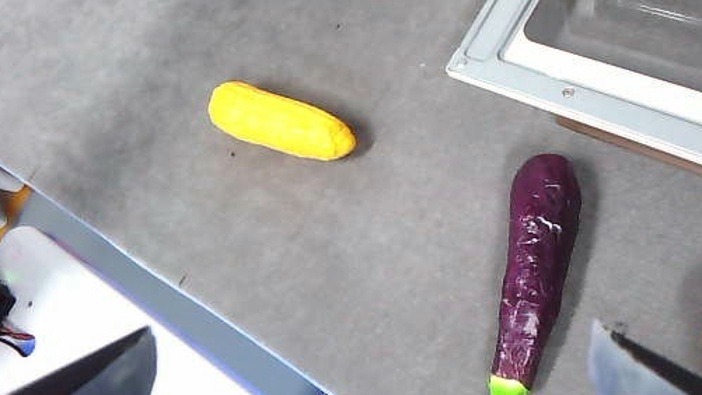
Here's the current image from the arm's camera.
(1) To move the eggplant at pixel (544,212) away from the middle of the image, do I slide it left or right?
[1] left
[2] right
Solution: [2] right
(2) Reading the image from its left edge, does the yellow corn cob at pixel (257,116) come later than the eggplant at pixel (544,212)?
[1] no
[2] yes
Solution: [1] no
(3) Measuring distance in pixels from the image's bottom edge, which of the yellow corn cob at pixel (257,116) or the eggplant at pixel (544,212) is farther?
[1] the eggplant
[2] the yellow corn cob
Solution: [2] the yellow corn cob
